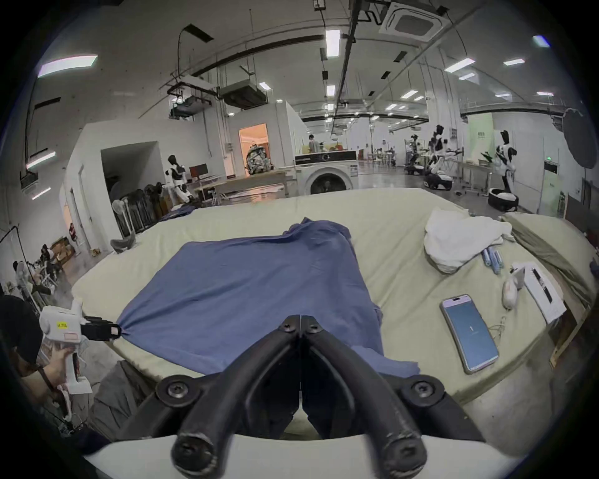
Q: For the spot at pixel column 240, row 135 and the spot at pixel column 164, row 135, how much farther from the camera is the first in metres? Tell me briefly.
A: The spot at pixel column 240, row 135 sits 2.17 meters further back.
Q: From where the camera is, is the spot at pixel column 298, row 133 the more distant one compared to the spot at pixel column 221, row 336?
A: Yes
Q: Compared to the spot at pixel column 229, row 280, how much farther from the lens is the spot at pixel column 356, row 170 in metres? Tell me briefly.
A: Looks like 1.09 meters.
